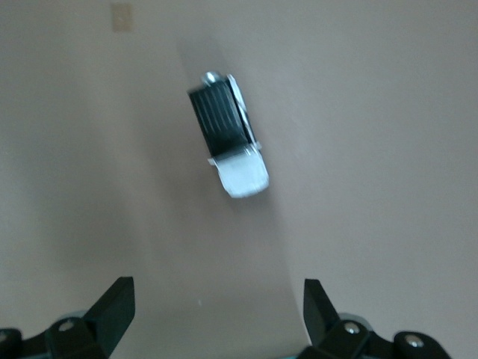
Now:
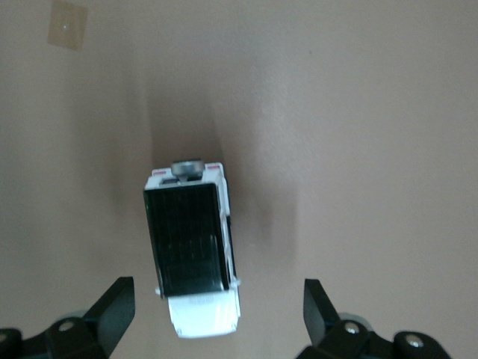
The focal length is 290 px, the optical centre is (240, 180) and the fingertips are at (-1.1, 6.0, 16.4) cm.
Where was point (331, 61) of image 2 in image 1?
out of view
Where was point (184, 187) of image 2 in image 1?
[210, 85]
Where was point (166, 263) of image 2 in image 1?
[211, 134]
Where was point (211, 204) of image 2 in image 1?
[228, 93]
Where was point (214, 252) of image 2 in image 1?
[238, 122]
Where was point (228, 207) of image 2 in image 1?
[242, 101]
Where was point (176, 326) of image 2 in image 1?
[226, 186]
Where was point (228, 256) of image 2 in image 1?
[249, 129]
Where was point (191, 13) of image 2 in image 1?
out of view
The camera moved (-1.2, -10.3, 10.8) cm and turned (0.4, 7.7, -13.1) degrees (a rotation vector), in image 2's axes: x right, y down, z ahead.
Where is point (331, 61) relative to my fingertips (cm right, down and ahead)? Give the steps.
In image 1: out of view, so can't triangulate
Depth by eye ~ 20.9 cm
Right of the camera = (x - centre x) * depth / focal length = (331 - 240) * 20.9 / 290 = 6.6 cm
Down from the camera = (y - centre y) * depth / focal length = (61 - 180) * 20.9 / 290 = -8.6 cm
From the fingertips = (right, down, depth) - fingertips = (6.6, -8.6, 20.9) - (-1.1, 6.0, 16.4) = (7.7, -14.6, 4.5) cm
Between the fingers? no
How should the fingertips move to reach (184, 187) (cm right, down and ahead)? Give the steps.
In image 1: (210, 85)
Lens distortion: small
Corrected for the turn = (210, 85) rotated by (-0.4, -7.7, 13.1) degrees = (193, 77)
Shift in y = 77 - 187 = -110 px
Pixels from centre = 77 - 180 = -103 px
Depth = (focal length * move down - pixels from centre * move ahead) / shift = (290 * (-10.3) - (-103) * 10.8) / (-110) = (-2987 - (-1112.4)) / (-110) = -1874.6 / (-110) = 17.0 cm
Right of the camera = (x - centre x) * depth / focal length = (184 - 240) * 17.0 / 290 = -3.3 cm
Down from the camera = (y - centre y) * depth / focal length = (187 - 180) * 17.0 / 290 = 0.4 cm
From the fingertips = (right, down, depth) - fingertips = (-3.3, 0.4, 17.0) - (-1.1, 6.0, 16.4) = (-2.2, -5.6, 0.6) cm
Between the fingers? no
